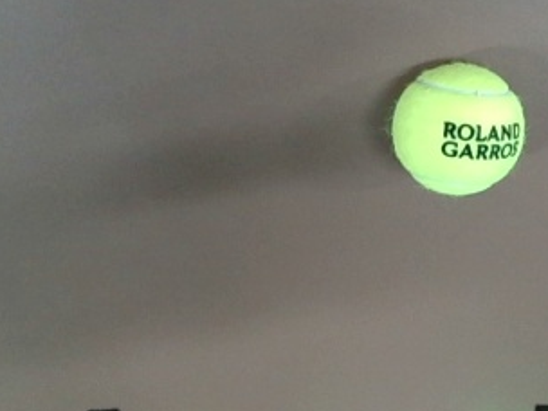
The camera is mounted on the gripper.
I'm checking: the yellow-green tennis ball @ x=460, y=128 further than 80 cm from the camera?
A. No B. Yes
A
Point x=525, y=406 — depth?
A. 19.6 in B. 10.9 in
A
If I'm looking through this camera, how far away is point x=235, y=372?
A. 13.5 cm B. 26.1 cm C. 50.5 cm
C
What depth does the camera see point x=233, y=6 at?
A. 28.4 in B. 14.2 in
B
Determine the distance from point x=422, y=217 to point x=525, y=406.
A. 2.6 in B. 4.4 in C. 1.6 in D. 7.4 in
D
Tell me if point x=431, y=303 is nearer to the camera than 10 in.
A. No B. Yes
A
